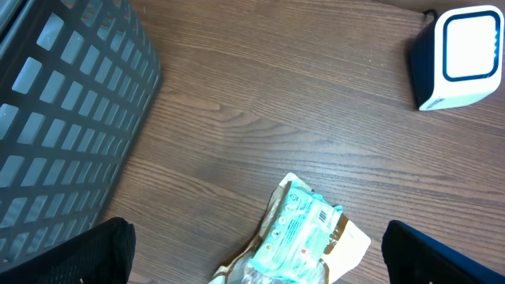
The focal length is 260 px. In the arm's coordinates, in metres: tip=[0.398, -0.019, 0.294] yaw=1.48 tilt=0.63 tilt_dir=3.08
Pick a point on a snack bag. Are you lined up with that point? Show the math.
Snack bag: pixel (309, 244)
Spot straight below the gripper: (255, 199)
Offset right in the picture ≈ 0.071 m
Offset up in the picture ≈ -0.055 m
Picture right, in the arm's axes = (cos(yaw), sin(yaw)) = (cos(1.48), sin(1.48)) = (0.091, 0.996)
Picture up, in the arm's axes = (-sin(yaw), cos(yaw)) = (-0.996, 0.091)
Move = offset right * picture right + offset up * picture up = 0.071 * (0.091, 0.996) + (-0.055) * (-0.996, 0.091) = (0.061, 0.066) m
Goal = tip + move = (0.398, -0.019) + (0.061, 0.066) = (0.459, 0.047) m
Length of the move = sqrt(0.061^2 + 0.066^2) = 0.090 m
Lined up (within 0.02 m)? 0.090 >= 0.02, so no
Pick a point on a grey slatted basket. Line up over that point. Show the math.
Grey slatted basket: pixel (81, 80)
Spot straight below the gripper: (255, 199)
Offset right in the picture ≈ -0.160 m
Offset up in the picture ≈ 0.112 m
Picture right, in the arm's axes = (cos(yaw), sin(yaw)) = (cos(1.48), sin(1.48)) = (0.091, 0.996)
Picture up, in the arm's axes = (-sin(yaw), cos(yaw)) = (-0.996, 0.091)
Move = offset right * picture right + offset up * picture up = -0.160 * (0.091, 0.996) + 0.112 * (-0.996, 0.091) = (-0.126, -0.149) m
Goal = tip + move = (0.398, -0.019) + (-0.126, -0.149) = (0.272, -0.168) m
Length of the move = sqrt((-0.126)^2 + (-0.149)^2) = 0.195 m
Lined up to begin with (within 0.02 m)? 0.195 >= 0.02, so no
